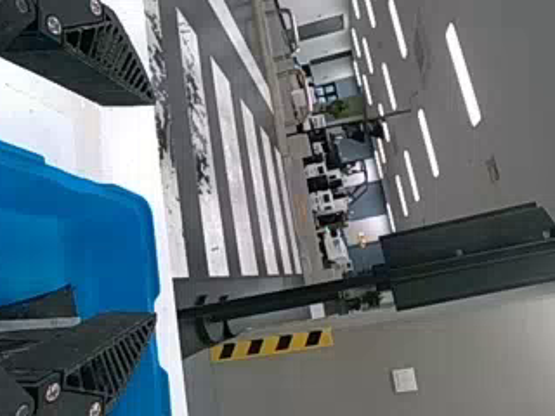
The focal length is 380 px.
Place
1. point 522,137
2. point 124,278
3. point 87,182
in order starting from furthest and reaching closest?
point 522,137
point 124,278
point 87,182

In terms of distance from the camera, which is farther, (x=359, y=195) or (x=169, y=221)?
(x=359, y=195)

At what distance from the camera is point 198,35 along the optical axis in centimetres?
355.9

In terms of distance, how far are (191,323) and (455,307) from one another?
160.0cm

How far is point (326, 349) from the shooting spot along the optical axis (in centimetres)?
227.5

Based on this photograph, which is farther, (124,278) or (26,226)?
(124,278)

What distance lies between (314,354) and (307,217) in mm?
5360

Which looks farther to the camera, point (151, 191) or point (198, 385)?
point (198, 385)

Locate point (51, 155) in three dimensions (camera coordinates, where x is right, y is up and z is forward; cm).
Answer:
(-25.5, 6.0, 43.2)

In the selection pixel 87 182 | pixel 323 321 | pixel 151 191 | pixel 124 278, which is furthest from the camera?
pixel 323 321

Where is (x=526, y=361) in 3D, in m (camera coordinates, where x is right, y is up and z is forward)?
(1.380, -0.853, 2.023)

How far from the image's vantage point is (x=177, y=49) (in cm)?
299.1

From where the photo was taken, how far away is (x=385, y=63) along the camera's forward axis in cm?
688.6

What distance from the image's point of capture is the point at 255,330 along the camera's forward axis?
9.070ft

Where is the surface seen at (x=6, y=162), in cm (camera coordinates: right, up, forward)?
(-20.8, 3.5, 29.5)

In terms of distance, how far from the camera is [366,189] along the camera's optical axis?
8.00 m

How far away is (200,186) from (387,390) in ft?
6.14

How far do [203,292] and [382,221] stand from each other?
595.4 centimetres

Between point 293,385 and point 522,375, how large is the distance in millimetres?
1292

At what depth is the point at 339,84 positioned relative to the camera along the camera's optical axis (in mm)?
7564

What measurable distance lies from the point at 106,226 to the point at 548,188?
11.708 ft

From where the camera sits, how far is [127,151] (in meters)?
0.59

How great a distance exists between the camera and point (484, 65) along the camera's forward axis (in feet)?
12.19
